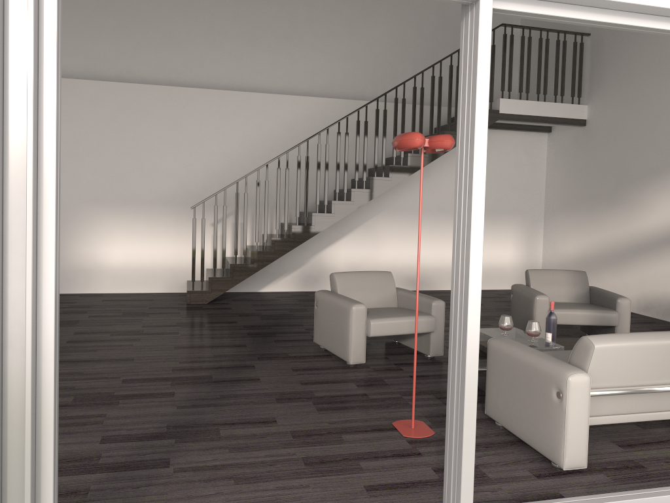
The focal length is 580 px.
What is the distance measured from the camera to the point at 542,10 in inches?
93.5

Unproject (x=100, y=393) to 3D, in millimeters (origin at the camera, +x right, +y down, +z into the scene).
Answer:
(-1638, 1146, 4049)

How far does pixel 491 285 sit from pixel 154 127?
235 inches

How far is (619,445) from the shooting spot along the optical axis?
3.41 m

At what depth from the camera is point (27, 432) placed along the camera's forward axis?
1854mm

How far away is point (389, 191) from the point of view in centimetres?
928

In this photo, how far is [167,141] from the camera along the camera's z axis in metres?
8.41

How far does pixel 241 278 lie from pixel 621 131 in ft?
18.8

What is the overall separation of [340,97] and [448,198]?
2.55m

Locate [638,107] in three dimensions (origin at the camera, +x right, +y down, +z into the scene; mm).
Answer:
(4151, -1667, 7935)

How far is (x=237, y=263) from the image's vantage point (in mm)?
7794

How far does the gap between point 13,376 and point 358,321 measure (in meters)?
3.23

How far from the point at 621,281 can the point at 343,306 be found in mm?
5106

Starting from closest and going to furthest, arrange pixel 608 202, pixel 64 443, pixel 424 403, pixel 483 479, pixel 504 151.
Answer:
pixel 483 479 → pixel 64 443 → pixel 424 403 → pixel 608 202 → pixel 504 151

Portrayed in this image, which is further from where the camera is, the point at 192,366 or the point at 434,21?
the point at 434,21

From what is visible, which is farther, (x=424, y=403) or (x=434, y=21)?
(x=434, y=21)

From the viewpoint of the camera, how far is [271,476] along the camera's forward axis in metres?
2.89

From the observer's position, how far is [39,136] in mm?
1869

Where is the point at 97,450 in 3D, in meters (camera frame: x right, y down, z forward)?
(-1.29, 1.19, 3.13)

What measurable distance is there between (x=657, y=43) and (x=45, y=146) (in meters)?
8.03

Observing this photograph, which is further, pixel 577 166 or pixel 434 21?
pixel 434 21

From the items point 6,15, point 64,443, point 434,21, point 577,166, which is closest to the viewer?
point 6,15

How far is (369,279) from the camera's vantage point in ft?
18.5
